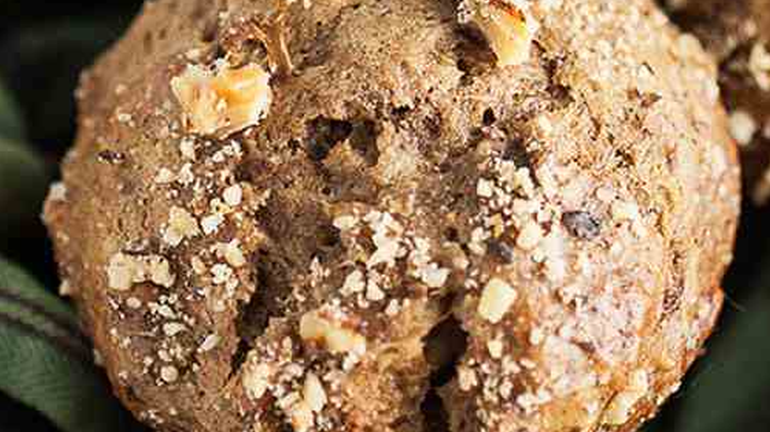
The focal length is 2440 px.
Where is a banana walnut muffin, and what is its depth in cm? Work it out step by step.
Location: (397, 196)
Opposite edges: (64, 289), (724, 116)
Size in pixels = sqrt((724 - 64)^2 + (289 - 116)^2) = 682 px
Physical size: about 7.2 cm
Depth = focal length * physical size / size in pixels = 2440 * 7.2 / 682 = 25.8 cm
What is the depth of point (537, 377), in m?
0.248
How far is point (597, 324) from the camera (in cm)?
25.0
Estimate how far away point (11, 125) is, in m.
0.313
